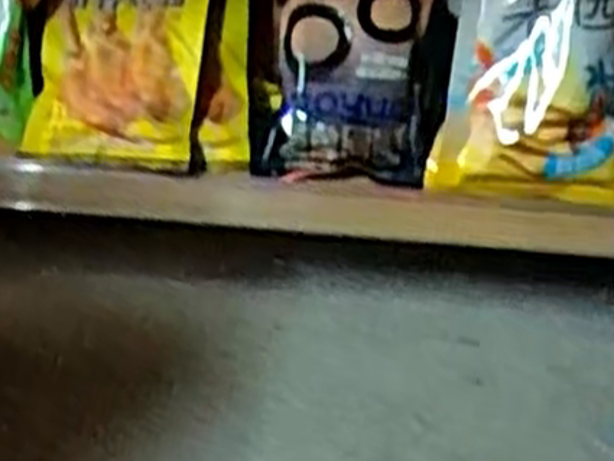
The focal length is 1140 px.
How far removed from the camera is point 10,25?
37.44 inches

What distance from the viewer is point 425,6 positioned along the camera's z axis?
0.944m

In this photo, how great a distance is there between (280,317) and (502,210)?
211 mm

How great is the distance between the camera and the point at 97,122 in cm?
94.1

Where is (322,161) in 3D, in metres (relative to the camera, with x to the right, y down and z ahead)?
(0.013, -0.056, 0.926)

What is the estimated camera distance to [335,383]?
94.1 cm

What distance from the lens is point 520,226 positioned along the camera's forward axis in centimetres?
91.2

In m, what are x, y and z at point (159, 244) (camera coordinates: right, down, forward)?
(-0.125, 0.012, 0.969)

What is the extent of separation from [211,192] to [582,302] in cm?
32.1

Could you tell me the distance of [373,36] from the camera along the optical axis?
0.908 meters

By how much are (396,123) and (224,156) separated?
14.7 centimetres

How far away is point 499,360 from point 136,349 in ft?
1.011

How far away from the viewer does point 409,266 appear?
3.098ft

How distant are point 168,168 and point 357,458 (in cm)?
27.9

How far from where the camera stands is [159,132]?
0.917 meters

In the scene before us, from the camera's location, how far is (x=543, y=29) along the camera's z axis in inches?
35.26

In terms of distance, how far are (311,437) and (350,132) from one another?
0.245 m

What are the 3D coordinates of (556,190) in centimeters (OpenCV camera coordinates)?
(19.7, -3.2, 90.0)
